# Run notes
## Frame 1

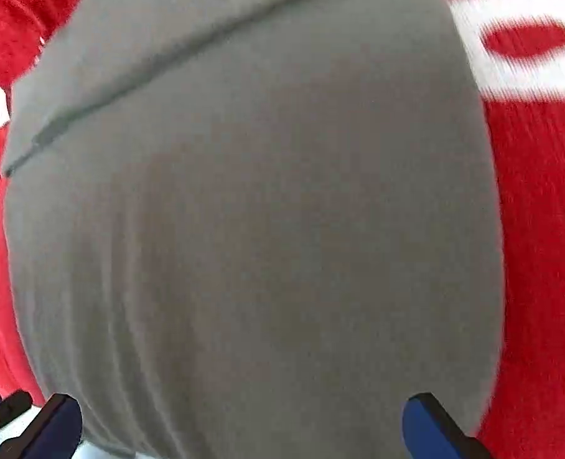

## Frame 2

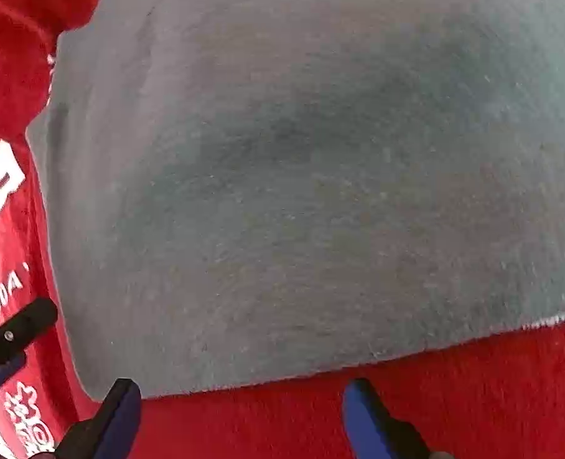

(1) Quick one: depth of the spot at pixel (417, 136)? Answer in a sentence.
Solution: The camera's distance to the spot at pixel (417, 136) comes out to 106 millimetres.
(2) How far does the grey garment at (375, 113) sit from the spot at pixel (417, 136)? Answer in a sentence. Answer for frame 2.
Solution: The Euclidean distance from the spot at pixel (417, 136) to the grey garment at (375, 113) measures 15 millimetres.
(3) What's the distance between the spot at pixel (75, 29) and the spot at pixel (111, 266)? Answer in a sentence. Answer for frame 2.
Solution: Taking depth into account, the spot at pixel (75, 29) and the spot at pixel (111, 266) are 221 millimetres apart.
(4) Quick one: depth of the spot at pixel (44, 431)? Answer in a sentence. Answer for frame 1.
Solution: The spot at pixel (44, 431) lies at roughly 71 millimetres from the camera.
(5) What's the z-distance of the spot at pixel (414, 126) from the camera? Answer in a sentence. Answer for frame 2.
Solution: The spot at pixel (414, 126) is at a depth of 106 millimetres.
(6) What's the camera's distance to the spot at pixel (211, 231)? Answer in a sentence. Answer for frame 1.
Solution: The range from the camera to the spot at pixel (211, 231) is 183 millimetres.
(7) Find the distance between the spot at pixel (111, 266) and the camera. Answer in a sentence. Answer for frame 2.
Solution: The spot at pixel (111, 266) has a depth from the camera of 191 millimetres.
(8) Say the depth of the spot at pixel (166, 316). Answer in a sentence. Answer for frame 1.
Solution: The distance between the lens and the spot at pixel (166, 316) is 189 millimetres.
